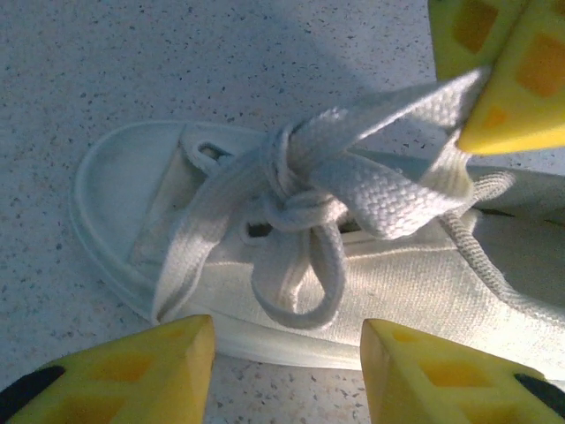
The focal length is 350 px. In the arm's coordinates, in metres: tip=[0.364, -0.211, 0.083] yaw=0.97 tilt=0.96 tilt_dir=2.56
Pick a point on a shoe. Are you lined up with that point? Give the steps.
Shoe: at (293, 234)
Going straight down, the gripper lands at: (290, 352)
Gap right in the image ≈ 0.002 m
Gap up in the image ≈ 0.028 m
Image right, in the arm's axes = (cos(yaw), sin(yaw)) = (cos(0.97), sin(0.97)) = (0.565, 0.825)
Image up, in the arm's axes = (-sin(yaw), cos(yaw)) = (-0.825, 0.565)
Move = gap right * image right + gap up * image up = 0.002 * (0.565, 0.825) + 0.028 * (-0.825, 0.565) = (-0.022, 0.017) m
New position = tip + move = (0.364, -0.211) + (-0.022, 0.017) = (0.342, -0.194) m
Length of the move = sqrt((-0.022)^2 + 0.017^2) = 0.028 m
Lined up (within 0.02 m)? 0.028 >= 0.02, so no
